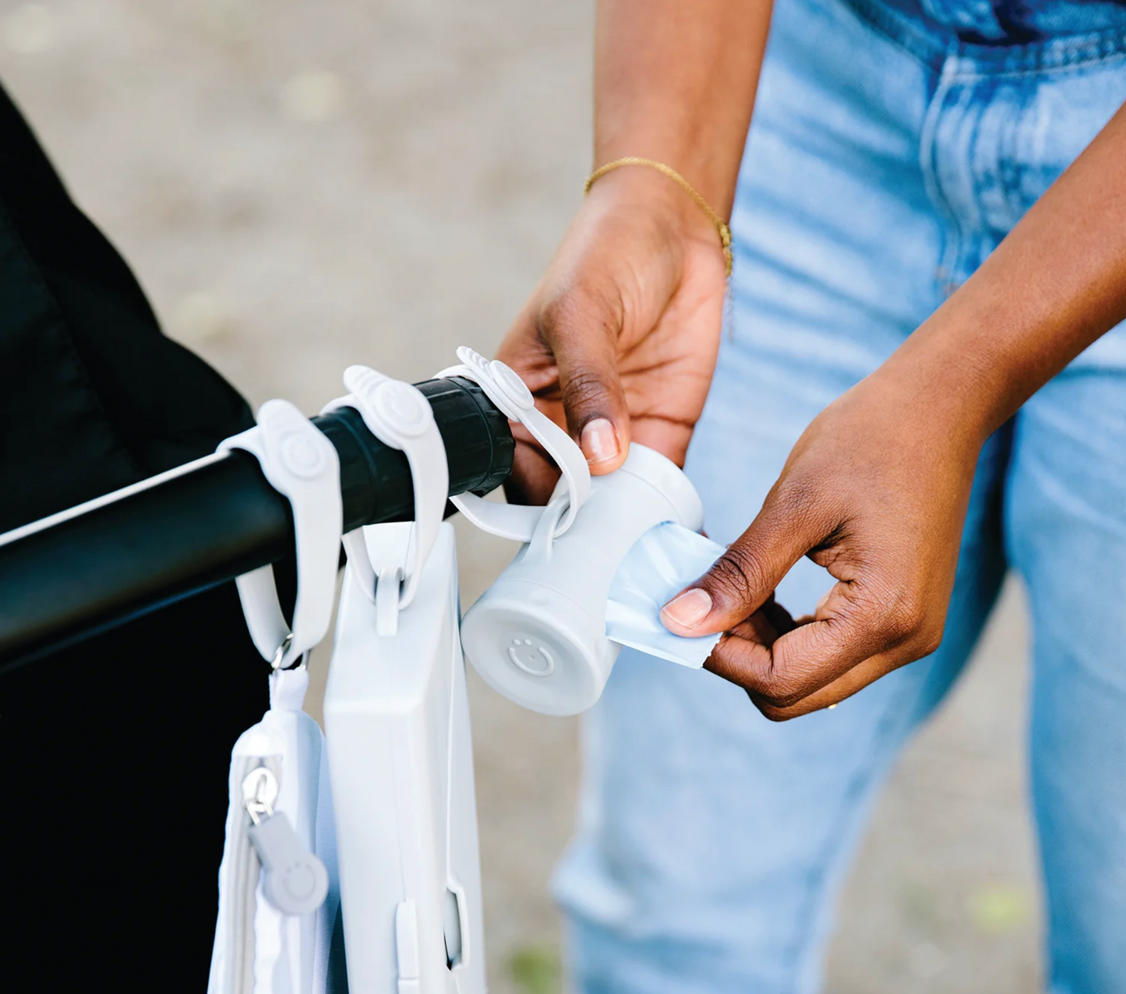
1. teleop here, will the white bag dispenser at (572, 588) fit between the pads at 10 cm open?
yes
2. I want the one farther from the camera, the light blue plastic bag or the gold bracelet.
My answer is the gold bracelet.
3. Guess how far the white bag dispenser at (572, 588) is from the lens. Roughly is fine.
Estimated at 53 cm.
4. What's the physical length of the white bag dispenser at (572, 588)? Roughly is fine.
It measures roughly 9 cm.
